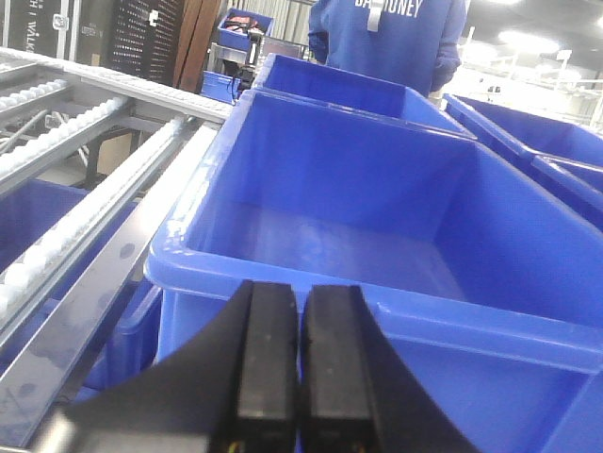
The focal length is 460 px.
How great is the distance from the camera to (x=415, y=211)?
0.690m

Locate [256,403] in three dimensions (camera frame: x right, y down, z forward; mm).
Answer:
(-6, 32, 76)

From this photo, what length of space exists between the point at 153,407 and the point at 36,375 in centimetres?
32.1

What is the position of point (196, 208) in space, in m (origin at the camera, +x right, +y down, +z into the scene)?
(-0.058, 0.001, 0.285)

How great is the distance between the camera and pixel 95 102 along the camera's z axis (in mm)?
1132

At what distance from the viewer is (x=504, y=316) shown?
24.0 cm

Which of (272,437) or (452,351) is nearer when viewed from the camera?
(272,437)

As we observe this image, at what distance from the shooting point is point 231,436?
71 mm

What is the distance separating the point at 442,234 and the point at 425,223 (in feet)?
0.096

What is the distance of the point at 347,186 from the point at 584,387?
0.449 m

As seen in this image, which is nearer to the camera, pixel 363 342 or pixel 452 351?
pixel 363 342

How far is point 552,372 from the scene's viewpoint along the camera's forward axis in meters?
0.256

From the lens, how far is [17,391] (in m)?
0.315

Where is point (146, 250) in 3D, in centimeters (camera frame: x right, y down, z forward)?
(-17.3, 5.3, 55.9)

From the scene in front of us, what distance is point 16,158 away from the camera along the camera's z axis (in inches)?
28.83

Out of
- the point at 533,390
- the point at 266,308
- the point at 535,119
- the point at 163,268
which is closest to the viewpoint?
the point at 266,308

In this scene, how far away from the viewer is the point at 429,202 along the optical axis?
683 mm

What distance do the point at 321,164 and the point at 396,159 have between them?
0.347ft

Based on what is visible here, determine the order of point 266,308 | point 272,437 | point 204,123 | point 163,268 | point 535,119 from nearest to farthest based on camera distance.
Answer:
point 272,437, point 266,308, point 163,268, point 204,123, point 535,119

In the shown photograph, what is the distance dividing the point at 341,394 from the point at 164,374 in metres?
0.029

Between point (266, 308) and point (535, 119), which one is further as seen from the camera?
point (535, 119)

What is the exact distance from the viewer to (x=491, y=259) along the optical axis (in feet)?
1.760
